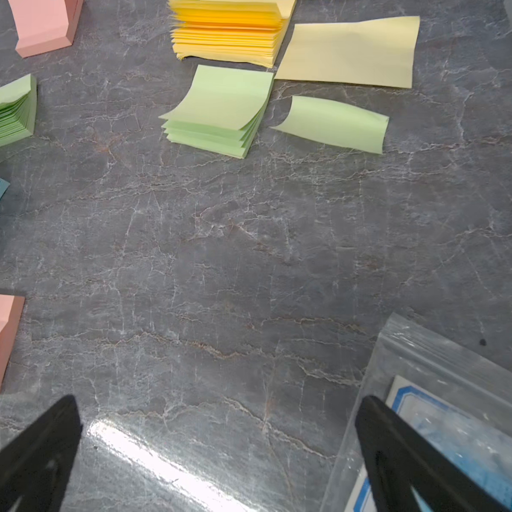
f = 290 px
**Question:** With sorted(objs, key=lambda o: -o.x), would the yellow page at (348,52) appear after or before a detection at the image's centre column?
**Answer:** Before.

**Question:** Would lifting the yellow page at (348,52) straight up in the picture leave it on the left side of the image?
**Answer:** No.

